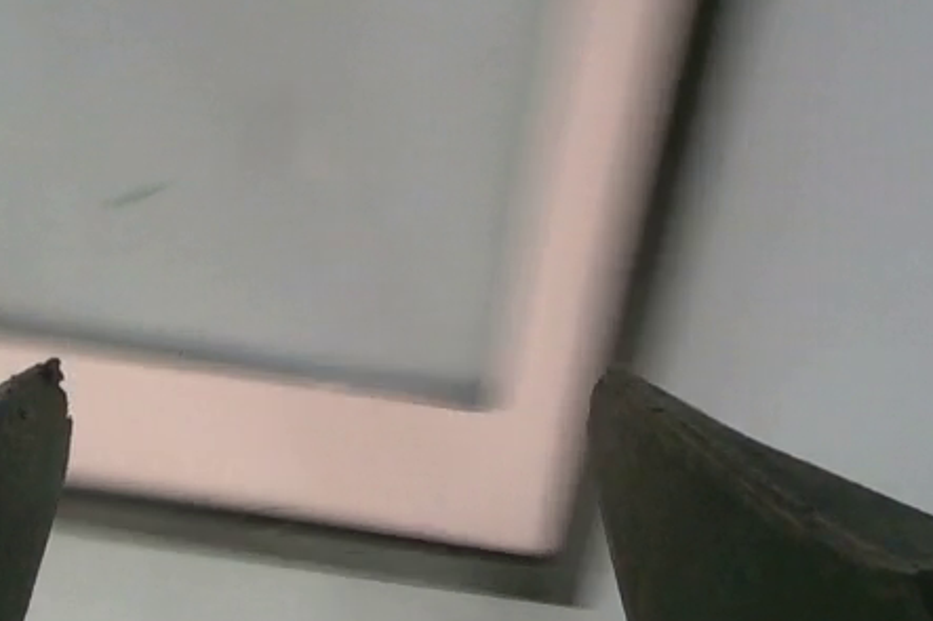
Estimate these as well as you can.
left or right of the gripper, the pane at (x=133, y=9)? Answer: It's left for the pane at (x=133, y=9).
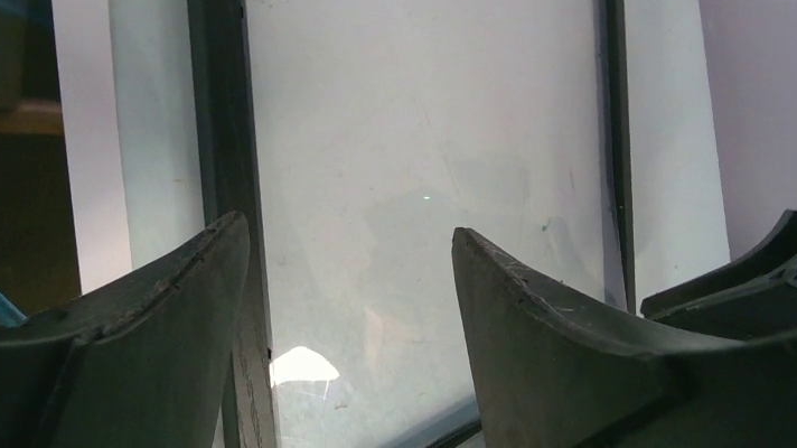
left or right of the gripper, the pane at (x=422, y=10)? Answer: It's right for the pane at (x=422, y=10).
